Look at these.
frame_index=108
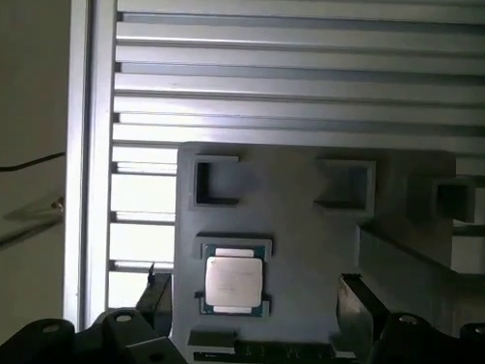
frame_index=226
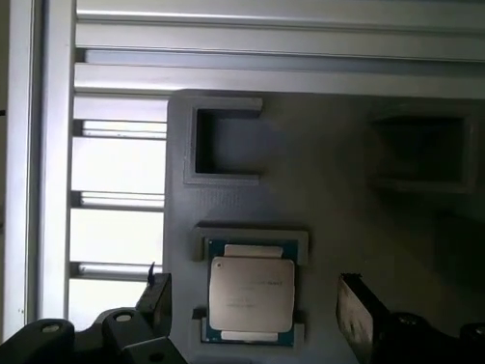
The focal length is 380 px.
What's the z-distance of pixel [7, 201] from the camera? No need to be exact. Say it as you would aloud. twenty centimetres
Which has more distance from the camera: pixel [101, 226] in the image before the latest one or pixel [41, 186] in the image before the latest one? pixel [41, 186] in the image before the latest one
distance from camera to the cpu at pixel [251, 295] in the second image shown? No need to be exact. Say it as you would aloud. nineteen centimetres
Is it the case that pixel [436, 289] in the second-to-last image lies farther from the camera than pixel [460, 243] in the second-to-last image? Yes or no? no
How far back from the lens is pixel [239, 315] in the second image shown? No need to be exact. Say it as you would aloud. nineteen centimetres
